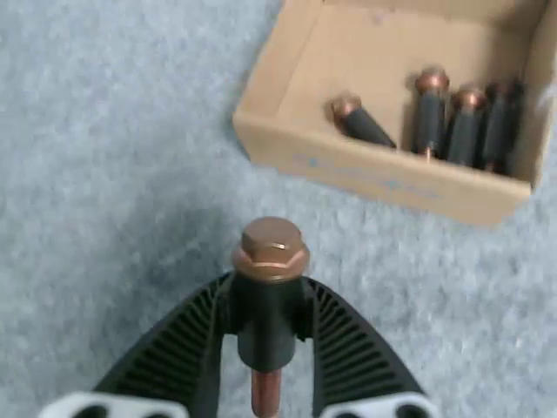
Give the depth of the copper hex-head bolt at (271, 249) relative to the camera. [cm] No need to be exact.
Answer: 10 cm
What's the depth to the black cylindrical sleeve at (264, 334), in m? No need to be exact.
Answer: 0.11 m
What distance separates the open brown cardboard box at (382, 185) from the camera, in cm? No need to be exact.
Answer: 22 cm
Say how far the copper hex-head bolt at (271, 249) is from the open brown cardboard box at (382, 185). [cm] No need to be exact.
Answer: 13 cm
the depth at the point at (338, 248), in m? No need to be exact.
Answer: 0.23 m
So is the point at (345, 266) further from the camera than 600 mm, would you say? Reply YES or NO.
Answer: NO
